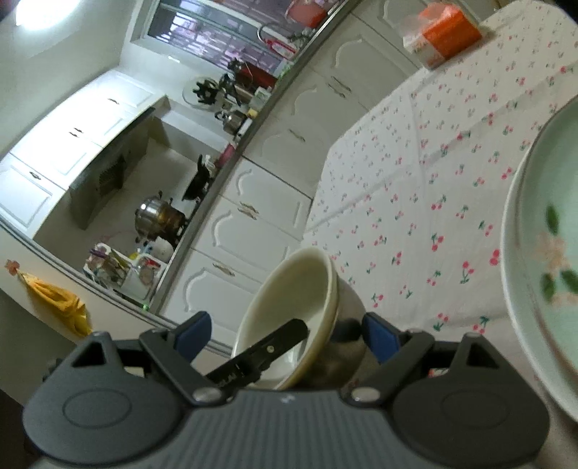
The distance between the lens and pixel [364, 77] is 42in.
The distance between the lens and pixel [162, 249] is 44in.
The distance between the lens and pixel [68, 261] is 47in.
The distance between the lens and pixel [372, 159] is 14in.
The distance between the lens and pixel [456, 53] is 10in.
